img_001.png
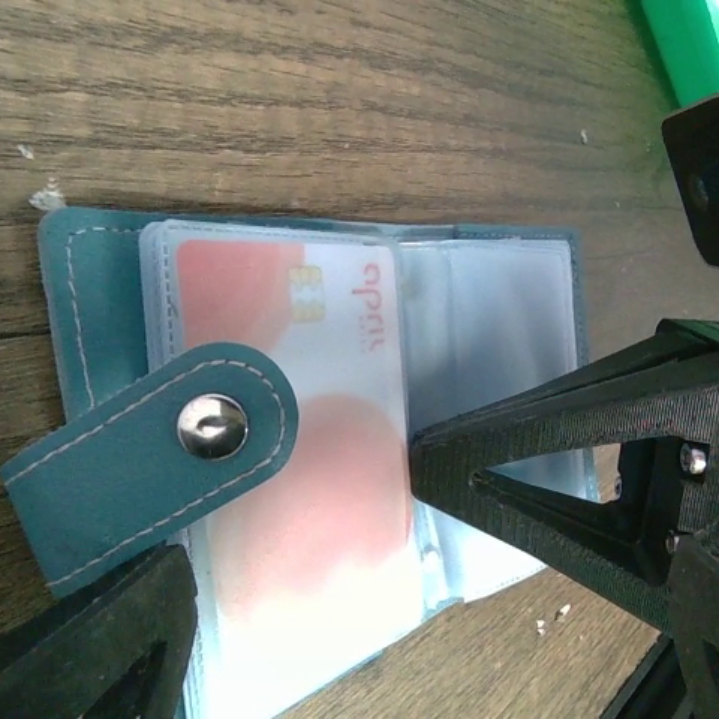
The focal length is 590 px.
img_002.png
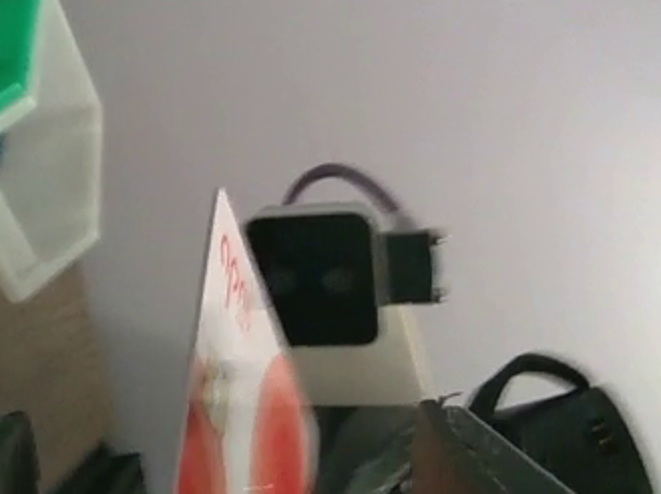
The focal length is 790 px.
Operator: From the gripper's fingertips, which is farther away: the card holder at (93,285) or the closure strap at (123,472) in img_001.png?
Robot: The card holder
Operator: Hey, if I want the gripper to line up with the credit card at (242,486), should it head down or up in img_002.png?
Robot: Down
